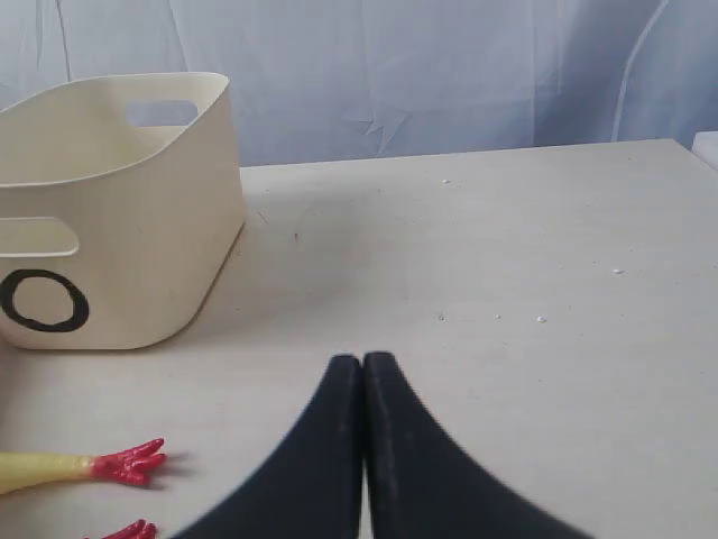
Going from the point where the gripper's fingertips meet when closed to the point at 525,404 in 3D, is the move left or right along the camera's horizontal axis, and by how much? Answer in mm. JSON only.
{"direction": "right", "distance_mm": 105}

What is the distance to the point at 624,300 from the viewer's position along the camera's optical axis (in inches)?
16.94

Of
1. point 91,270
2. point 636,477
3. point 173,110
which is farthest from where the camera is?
point 173,110

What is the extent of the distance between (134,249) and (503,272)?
0.966 feet

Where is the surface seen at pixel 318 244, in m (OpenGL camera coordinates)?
(-0.039, 0.003, -0.542)

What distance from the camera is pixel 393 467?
75mm

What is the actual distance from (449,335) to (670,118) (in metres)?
0.563

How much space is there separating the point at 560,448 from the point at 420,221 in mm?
285

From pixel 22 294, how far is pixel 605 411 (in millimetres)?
395

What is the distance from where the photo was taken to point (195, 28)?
0.737 m

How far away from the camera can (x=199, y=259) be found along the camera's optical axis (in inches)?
18.15

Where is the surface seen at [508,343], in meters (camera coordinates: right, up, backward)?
(0.109, -0.069, -0.401)

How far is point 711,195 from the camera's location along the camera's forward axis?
1.819 ft

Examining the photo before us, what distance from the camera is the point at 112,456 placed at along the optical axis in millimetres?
334

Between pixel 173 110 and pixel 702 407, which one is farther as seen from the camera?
pixel 173 110

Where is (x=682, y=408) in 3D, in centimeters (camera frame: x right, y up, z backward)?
(19.8, -9.8, -34.0)

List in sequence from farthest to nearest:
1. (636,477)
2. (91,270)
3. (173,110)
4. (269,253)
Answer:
(173,110)
(269,253)
(91,270)
(636,477)

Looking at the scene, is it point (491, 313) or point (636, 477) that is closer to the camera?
point (636, 477)

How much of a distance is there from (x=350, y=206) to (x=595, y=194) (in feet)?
0.841

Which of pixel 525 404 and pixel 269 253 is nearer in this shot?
pixel 525 404

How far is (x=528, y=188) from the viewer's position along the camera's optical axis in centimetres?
60.7

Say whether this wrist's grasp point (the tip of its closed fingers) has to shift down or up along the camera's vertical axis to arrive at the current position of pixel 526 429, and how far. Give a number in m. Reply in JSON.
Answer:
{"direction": "down", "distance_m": 0.076}

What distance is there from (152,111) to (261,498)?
81.4 centimetres

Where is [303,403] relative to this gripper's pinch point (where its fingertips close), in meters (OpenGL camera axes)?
(-0.038, -0.070, -0.247)

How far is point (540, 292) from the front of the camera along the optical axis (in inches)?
17.61

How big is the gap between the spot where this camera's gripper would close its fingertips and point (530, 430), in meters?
0.250

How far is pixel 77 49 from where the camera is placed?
761 millimetres
